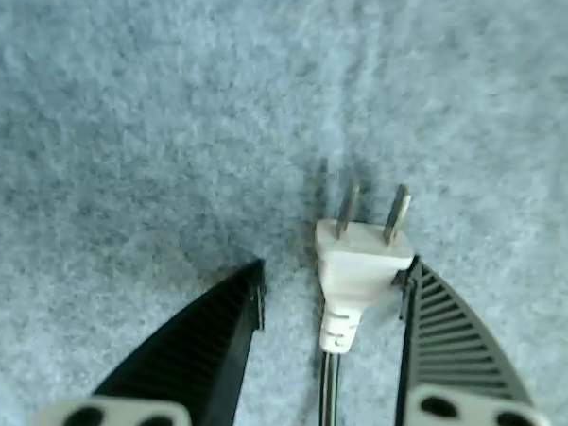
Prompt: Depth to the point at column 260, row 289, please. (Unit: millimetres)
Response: Around 109 mm

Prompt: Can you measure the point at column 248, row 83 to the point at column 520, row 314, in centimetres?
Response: Around 9.4 cm

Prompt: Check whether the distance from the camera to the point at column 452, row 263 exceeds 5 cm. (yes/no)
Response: Yes

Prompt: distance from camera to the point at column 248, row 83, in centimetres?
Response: Around 9.1 cm

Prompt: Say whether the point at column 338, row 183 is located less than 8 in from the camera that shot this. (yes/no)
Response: Yes

